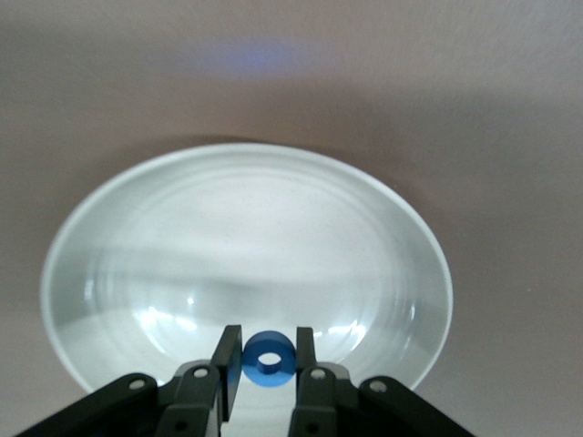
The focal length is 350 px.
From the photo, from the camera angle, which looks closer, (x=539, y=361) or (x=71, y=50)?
(x=71, y=50)

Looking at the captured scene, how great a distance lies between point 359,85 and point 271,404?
20.0 cm

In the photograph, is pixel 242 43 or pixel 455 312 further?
pixel 455 312

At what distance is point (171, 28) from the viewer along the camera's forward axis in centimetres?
13.6

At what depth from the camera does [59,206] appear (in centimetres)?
16.8

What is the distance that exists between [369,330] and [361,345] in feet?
0.042

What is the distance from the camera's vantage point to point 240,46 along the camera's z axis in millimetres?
140

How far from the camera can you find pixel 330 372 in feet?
0.386

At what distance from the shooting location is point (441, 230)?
18.3 centimetres

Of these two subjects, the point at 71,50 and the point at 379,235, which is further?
the point at 379,235

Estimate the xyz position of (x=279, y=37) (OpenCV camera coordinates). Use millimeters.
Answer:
(-6, -72, 139)

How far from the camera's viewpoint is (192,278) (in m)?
0.185

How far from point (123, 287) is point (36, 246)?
48 millimetres

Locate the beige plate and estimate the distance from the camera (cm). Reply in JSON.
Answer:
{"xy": [246, 238], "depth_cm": 17.6}

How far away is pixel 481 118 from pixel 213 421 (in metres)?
0.159

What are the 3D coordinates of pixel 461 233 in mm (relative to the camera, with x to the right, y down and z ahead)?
(88, 7, 184)

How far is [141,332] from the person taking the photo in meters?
0.198

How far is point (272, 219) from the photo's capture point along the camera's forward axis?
0.171 metres
